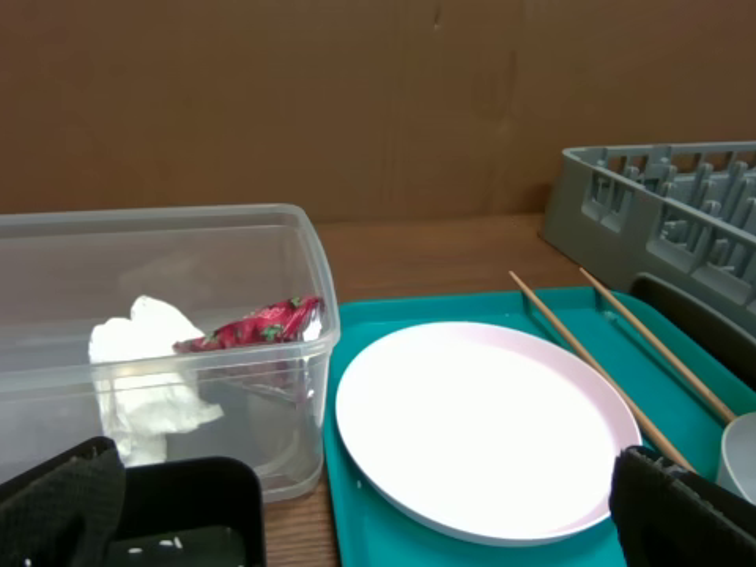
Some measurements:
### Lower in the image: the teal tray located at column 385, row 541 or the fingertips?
The teal tray located at column 385, row 541.

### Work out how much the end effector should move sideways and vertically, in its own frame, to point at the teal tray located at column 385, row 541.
Right: 0.008 m, then down: 0.162 m.

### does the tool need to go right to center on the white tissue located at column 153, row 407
No.

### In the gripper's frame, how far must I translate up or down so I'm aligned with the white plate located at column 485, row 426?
Down: 0.156 m.

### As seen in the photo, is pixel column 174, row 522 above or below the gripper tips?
Below.

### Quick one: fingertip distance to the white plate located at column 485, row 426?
Around 0.255 m.

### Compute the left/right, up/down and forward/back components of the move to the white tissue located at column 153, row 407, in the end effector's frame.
Left: 0.100 m, then down: 0.083 m, then forward: 0.117 m.

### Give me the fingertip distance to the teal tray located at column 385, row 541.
Around 0.195 m.

